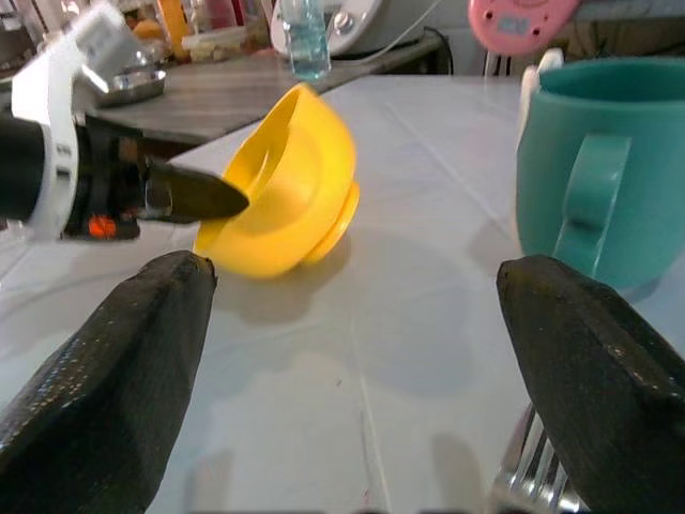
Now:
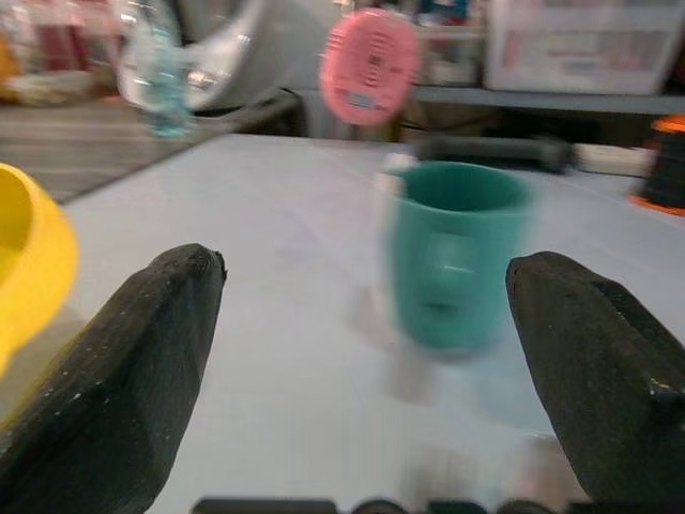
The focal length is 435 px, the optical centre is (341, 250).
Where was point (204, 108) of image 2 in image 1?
[346, 51]
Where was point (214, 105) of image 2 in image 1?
[355, 48]
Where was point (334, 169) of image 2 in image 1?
[475, 104]
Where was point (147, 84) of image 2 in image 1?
[292, 28]
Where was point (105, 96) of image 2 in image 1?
[259, 49]
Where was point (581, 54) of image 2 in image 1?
out of view
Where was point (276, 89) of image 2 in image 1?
[421, 29]
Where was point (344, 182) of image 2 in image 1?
[485, 116]
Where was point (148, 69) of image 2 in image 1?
[293, 12]
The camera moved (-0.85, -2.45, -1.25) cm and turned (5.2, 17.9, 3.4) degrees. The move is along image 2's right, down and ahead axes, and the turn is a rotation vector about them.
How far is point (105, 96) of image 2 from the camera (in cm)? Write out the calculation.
Same point in image 1: (259, 49)
Lens distortion: small
With the camera's turn undone = (259, 49) rotated by (-5.2, -17.9, -3.4) degrees = (98, 84)
Parallax in y = 84 - 96 = -12 px
Pixels from centre = 84 - 250 = -166 px
Depth = (focal length * move down - pixels from centre * move ahead) / parallax = (435 * (-2.45) - (-166) * (-1.25)) / (-12) = (-1065.75 - 207.5) / (-12) = -1273.25 / (-12) = 106.1 cm
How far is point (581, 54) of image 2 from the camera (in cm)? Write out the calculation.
Same point in image 1: out of view, so can't triangulate
Estimated depth: about 55.0 cm
